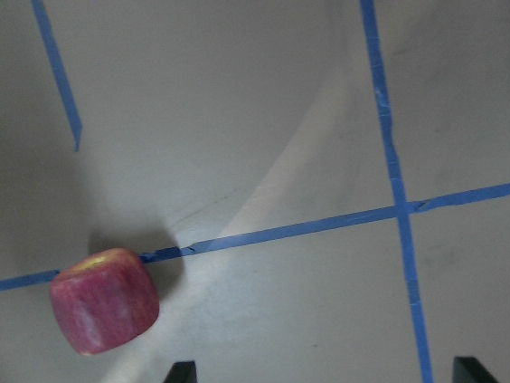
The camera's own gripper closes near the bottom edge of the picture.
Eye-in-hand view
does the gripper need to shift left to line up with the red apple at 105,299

yep

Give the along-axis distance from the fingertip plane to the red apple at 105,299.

Approx. 14.6 cm.

